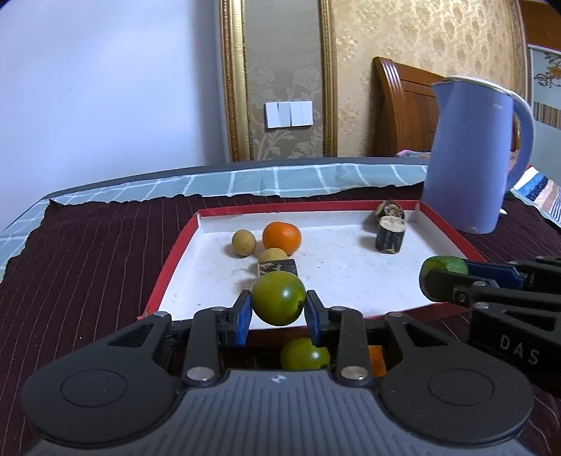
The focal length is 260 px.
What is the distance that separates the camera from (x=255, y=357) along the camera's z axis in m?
0.187

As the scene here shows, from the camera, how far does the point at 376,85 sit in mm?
952

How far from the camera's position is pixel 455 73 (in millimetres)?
1064

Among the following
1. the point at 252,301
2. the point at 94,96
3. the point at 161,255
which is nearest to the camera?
the point at 252,301

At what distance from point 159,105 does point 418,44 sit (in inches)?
48.10

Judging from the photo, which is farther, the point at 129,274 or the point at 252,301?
the point at 129,274

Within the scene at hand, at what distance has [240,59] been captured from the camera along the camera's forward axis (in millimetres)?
682

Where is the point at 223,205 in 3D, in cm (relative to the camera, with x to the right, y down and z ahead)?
(-9.0, -4.6, 42.7)

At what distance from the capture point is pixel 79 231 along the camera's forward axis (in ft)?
1.212

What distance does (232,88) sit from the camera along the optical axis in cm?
72.4

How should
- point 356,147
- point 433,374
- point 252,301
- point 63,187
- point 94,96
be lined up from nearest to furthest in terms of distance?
point 433,374 < point 252,301 < point 94,96 < point 63,187 < point 356,147

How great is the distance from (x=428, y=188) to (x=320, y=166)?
9.97 inches

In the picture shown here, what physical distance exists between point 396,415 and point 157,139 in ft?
3.159

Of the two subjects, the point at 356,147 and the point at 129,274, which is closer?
the point at 129,274

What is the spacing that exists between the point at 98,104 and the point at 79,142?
152mm

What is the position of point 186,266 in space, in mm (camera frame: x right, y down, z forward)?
(-99, 36, 273)

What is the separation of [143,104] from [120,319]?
2.615ft

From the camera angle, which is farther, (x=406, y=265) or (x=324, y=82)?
(x=324, y=82)

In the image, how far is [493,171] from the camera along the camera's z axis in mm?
280

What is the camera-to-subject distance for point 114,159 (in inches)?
30.71

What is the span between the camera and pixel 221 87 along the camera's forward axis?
0.744m

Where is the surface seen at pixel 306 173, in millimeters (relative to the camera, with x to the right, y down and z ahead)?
(60, -126, 541)

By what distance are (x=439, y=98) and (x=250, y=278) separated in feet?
1.221
